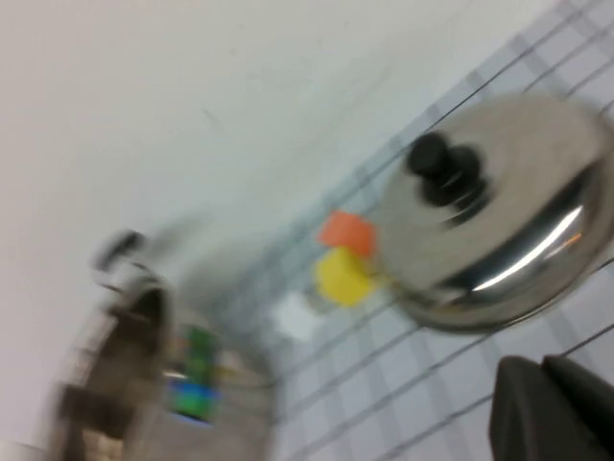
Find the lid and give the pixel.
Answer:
[498,230]

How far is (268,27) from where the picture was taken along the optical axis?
53.0 centimetres

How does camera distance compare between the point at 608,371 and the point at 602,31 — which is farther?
the point at 602,31

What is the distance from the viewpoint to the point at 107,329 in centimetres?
60.5

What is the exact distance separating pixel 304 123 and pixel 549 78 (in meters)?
0.240

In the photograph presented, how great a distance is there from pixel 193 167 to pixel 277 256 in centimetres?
15.2

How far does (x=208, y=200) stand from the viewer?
0.655m

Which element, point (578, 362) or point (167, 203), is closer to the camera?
point (578, 362)

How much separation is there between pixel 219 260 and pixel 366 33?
1.056ft

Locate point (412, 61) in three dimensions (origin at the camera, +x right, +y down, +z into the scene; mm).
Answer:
(115, -178, 590)

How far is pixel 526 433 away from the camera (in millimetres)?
87

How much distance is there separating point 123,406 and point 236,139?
0.301 metres

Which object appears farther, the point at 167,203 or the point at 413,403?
the point at 167,203

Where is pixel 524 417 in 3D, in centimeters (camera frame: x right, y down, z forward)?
(3.5, 2.8, 9.1)

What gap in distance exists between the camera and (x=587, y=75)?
0.508 meters

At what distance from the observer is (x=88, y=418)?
0.577 meters

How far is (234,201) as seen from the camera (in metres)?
0.665

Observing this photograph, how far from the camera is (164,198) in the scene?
642 mm
